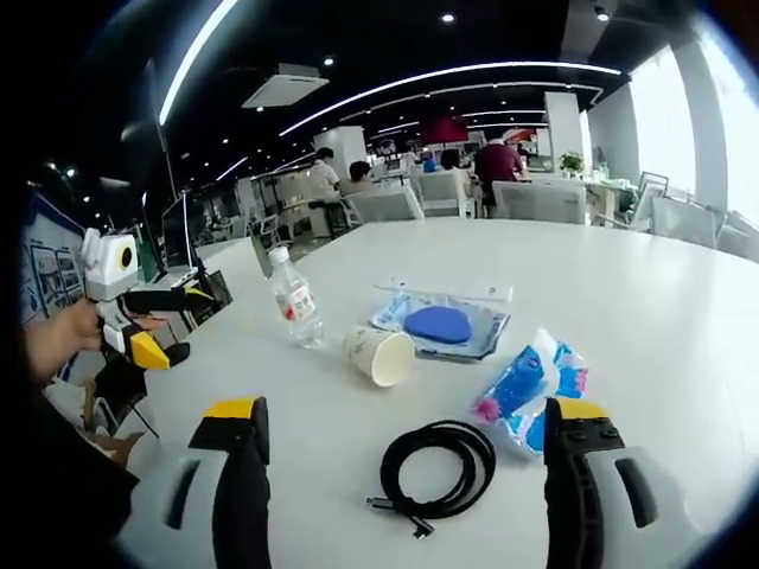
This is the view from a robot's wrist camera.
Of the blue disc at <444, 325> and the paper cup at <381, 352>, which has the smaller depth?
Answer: the paper cup
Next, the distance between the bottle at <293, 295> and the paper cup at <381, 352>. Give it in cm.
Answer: 17.3 cm
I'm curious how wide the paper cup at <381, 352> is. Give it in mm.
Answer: 66 mm
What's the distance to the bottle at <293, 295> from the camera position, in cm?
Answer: 36.8 cm
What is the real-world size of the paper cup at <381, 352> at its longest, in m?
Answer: 0.093 m
